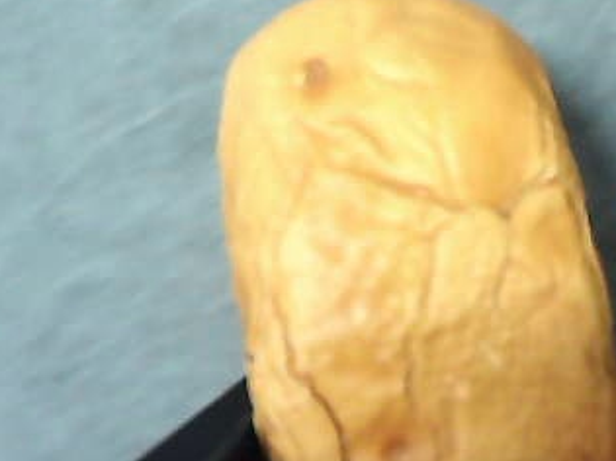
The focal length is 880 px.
Question: From where the camera is, is the spot at pixel (538,420) the more distant one compared to the spot at pixel (153,90)? Return JSON.
Answer: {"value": false}

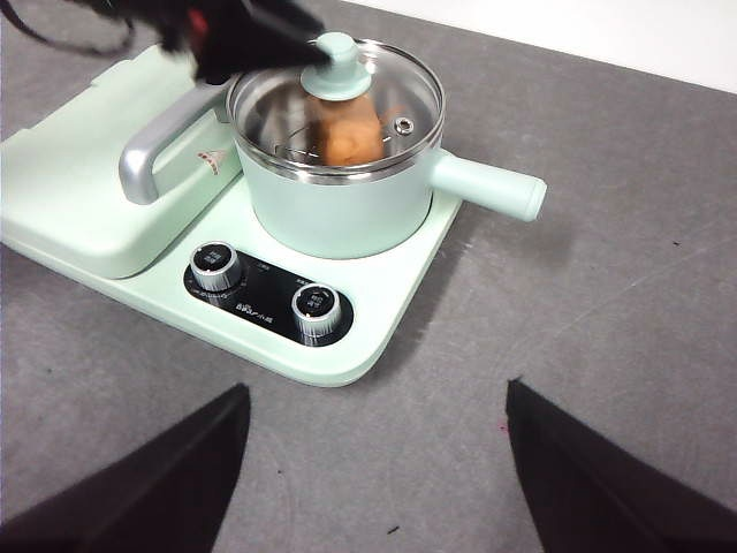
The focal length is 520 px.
Question: From where the camera is, is the potato at pixel (350,128) the more distant one compared to the spot at pixel (538,403)? Return JSON.
Answer: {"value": true}

